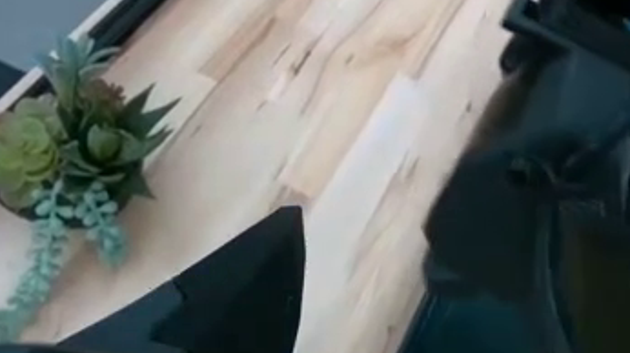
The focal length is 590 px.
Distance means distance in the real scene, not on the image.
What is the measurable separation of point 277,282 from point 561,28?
0.551 feet

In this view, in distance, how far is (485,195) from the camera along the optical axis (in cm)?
19.3

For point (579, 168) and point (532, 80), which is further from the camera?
point (532, 80)

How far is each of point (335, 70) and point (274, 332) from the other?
0.47m

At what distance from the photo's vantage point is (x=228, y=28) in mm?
555

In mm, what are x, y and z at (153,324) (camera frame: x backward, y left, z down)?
(-66, 17, 16)

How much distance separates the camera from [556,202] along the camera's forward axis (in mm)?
183

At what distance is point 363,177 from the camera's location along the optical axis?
0.49 m

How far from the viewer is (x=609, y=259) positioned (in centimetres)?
8.2

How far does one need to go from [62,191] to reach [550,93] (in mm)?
322

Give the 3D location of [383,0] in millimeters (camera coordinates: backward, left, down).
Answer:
(-579, -69, -177)

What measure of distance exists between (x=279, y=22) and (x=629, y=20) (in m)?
0.39

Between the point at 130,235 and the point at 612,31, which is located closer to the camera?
the point at 612,31

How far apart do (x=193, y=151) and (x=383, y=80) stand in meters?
0.18

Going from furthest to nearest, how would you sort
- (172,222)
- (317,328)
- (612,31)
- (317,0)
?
(317,0), (172,222), (317,328), (612,31)

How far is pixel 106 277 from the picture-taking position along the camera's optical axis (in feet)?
1.47

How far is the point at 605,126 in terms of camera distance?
17.0 cm

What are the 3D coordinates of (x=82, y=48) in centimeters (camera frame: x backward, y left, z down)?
(-43.4, 16.5, -9.3)

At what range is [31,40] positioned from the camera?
159.5 cm

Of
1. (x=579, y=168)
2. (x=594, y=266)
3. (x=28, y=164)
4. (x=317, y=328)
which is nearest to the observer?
(x=594, y=266)

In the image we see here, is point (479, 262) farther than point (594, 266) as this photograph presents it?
Yes

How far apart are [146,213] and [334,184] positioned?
146 mm

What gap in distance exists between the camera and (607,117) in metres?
0.17
